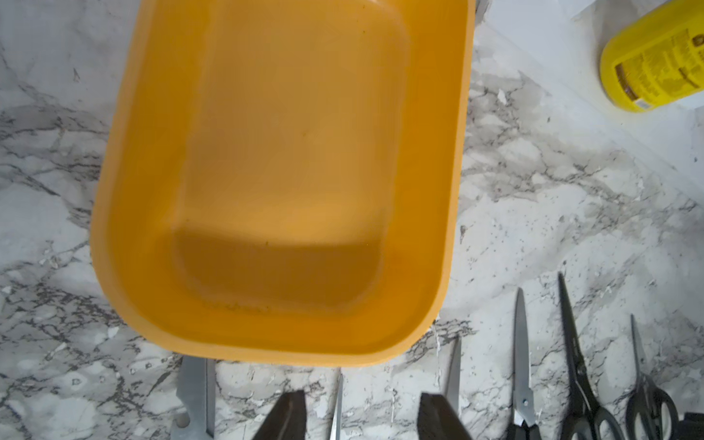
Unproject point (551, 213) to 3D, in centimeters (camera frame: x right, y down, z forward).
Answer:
(18.1, -0.5, 29.1)

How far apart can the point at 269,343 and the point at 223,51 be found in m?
0.177

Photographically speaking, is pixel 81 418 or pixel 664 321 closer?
pixel 81 418

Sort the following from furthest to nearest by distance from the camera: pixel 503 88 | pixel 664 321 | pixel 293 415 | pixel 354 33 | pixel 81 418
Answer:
pixel 664 321, pixel 503 88, pixel 354 33, pixel 81 418, pixel 293 415

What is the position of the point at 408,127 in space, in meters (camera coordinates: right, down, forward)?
(0.042, -0.064, 0.241)

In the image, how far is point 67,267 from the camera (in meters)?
0.184

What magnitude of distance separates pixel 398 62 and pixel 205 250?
19.0 cm

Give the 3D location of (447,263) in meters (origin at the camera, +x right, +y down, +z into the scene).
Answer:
(0.053, 0.023, 0.178)

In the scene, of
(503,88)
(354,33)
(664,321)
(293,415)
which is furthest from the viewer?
(664,321)

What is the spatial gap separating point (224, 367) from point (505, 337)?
21.4cm

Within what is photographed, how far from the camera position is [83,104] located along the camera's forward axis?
0.635 feet

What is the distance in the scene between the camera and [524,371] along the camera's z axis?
0.264 m

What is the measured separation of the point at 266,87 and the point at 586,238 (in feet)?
1.001

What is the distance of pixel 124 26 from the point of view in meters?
0.204

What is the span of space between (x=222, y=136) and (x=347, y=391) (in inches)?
7.04

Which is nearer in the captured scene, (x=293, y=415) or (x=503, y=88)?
(x=293, y=415)

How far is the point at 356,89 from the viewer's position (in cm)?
24.2

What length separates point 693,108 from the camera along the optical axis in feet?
1.118

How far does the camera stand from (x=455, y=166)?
0.184m

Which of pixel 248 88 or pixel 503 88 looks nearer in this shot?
pixel 248 88

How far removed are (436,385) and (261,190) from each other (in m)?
0.183

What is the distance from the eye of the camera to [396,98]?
25.1 centimetres

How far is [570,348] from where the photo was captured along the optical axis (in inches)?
10.95
